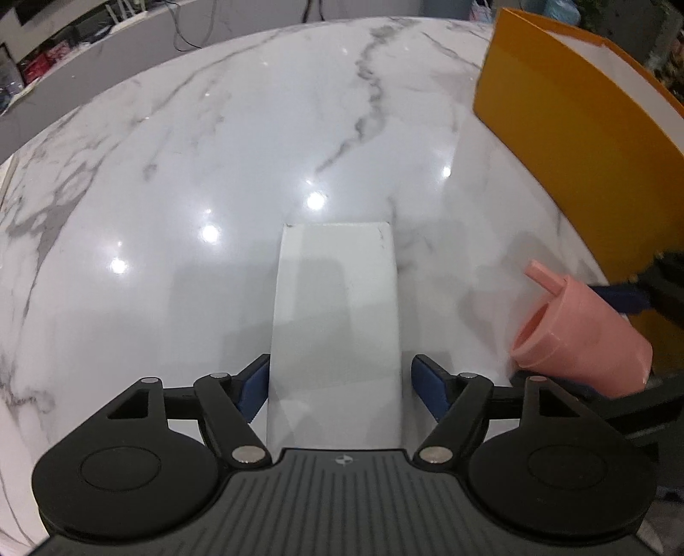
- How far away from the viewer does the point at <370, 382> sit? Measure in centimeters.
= 13
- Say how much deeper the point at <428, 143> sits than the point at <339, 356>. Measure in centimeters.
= 10
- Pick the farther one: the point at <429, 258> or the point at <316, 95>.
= point at <316, 95>
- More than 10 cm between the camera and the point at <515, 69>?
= Yep
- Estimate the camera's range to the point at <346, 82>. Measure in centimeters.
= 28
